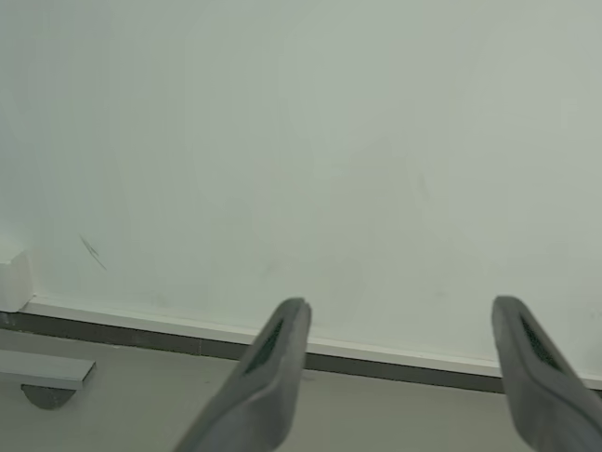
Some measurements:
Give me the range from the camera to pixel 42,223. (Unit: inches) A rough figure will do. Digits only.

30

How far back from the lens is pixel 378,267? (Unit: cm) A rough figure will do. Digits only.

72

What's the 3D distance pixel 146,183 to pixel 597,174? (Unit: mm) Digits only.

656

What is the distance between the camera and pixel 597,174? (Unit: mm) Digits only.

604

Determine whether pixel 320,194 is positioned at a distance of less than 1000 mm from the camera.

Yes.

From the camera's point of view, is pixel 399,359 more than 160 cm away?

No.

